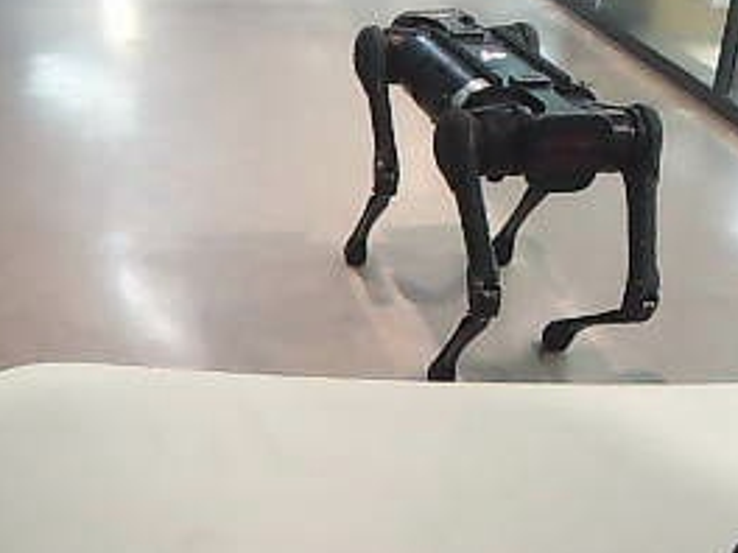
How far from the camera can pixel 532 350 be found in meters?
2.155

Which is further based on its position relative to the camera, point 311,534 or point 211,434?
point 211,434

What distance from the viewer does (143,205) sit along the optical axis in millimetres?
2641

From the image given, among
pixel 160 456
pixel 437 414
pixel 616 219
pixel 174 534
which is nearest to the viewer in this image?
pixel 174 534

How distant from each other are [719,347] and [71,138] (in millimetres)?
1563

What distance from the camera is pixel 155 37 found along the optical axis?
150.32 inches

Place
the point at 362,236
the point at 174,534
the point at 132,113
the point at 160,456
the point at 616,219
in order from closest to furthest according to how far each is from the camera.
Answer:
1. the point at 174,534
2. the point at 160,456
3. the point at 362,236
4. the point at 616,219
5. the point at 132,113

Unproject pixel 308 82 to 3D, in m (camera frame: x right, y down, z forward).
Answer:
(-0.166, -0.528, 3.511)

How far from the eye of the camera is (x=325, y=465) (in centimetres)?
53.0

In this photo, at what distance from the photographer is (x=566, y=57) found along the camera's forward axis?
3830 mm

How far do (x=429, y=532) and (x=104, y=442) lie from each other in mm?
143

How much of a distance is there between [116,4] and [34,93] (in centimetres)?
96.0

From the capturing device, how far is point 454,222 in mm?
2663

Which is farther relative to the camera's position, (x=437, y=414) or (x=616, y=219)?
(x=616, y=219)

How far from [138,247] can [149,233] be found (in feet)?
0.225

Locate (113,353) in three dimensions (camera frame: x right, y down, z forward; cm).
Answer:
(-41.7, 12.4, 204.3)

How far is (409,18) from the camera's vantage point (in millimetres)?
2364

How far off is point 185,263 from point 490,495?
1.911 meters

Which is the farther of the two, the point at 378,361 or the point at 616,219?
the point at 616,219

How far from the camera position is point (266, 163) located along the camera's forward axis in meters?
2.915

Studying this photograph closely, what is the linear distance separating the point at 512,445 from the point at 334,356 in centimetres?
153.5

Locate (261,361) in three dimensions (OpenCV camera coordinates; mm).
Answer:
(-174, 138, 2058)

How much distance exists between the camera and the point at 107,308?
2192 millimetres
